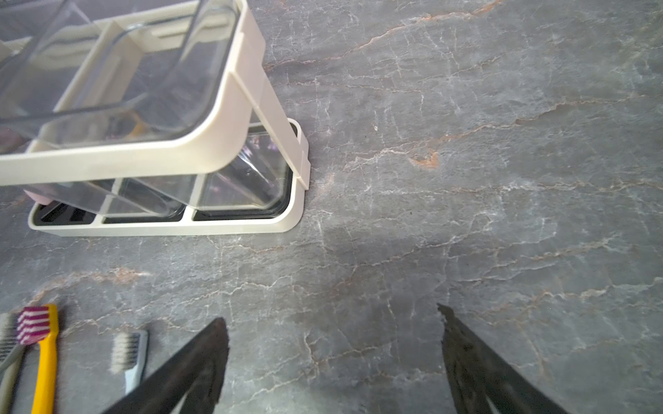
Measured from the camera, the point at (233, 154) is 91 mm away.
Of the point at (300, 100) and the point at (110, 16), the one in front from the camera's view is the point at (110, 16).
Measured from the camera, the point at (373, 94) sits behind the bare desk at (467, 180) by 43 mm.
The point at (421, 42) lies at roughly 213 mm from the camera.
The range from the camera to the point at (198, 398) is 82 mm.
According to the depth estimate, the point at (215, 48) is 96 mm from the camera.
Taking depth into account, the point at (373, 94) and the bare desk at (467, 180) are 102 mm apart.
